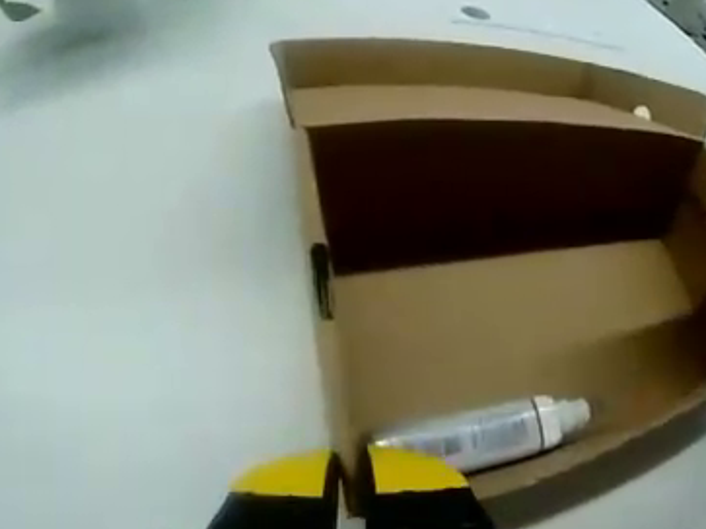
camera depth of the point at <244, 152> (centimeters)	28.3
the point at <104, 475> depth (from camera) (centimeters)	16.5
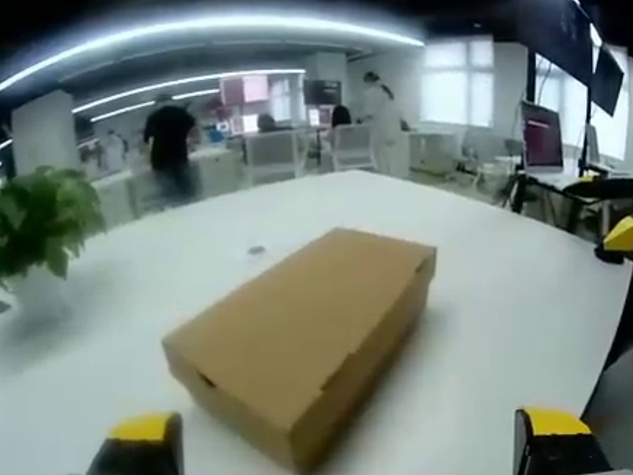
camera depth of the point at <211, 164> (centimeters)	299.9
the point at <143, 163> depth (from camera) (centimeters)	285.0
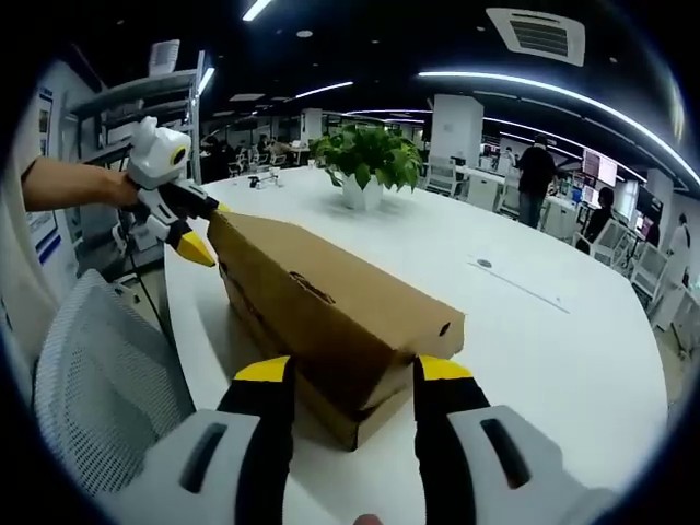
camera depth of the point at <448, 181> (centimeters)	302.0
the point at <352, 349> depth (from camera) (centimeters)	9.8
